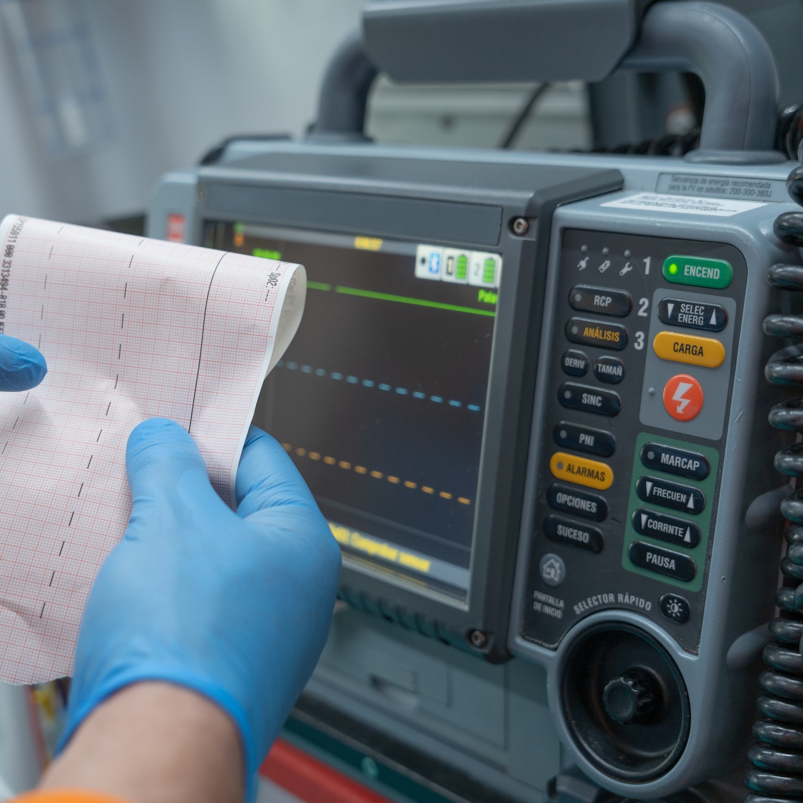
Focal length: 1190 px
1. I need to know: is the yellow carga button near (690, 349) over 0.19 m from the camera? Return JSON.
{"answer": true}
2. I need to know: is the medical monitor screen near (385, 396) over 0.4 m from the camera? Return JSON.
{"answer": true}
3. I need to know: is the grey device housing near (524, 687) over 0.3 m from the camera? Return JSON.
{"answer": true}
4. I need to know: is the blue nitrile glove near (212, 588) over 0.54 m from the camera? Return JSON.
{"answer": false}
